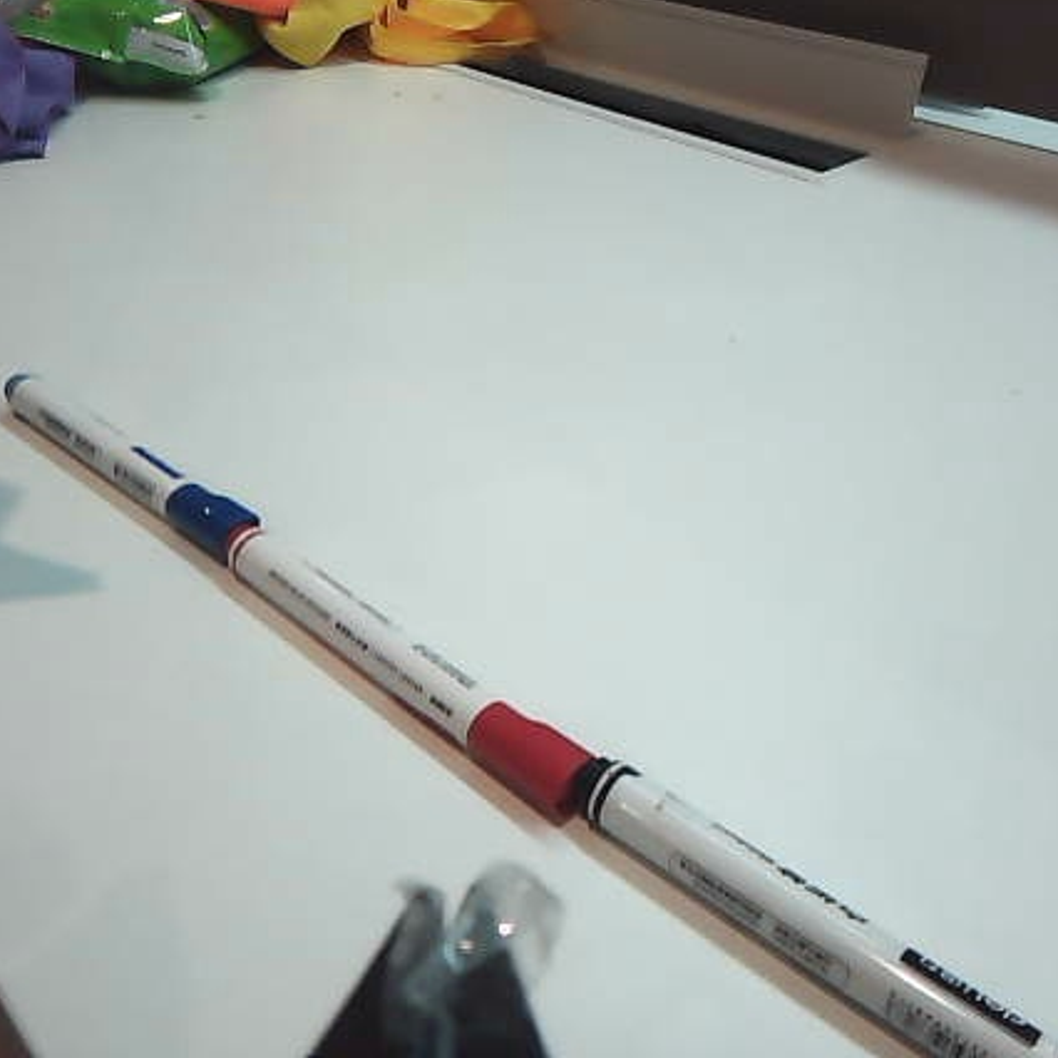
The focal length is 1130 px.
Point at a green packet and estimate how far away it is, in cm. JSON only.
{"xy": [152, 28], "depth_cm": 78.7}
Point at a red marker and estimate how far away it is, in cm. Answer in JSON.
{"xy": [411, 661], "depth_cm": 30.3}
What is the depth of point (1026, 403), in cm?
45.2
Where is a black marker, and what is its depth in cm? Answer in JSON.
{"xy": [795, 895], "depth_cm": 24.4}
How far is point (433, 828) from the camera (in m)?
0.274
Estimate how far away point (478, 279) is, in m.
0.549
